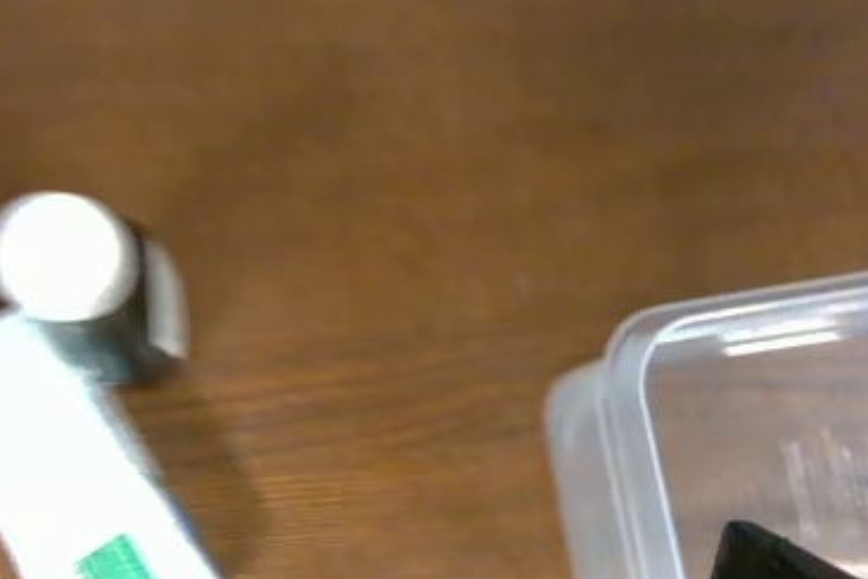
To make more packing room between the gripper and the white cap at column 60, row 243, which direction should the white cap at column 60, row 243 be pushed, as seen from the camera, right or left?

left

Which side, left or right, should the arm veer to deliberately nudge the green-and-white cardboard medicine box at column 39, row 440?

left

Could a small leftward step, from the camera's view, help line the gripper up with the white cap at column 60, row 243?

yes

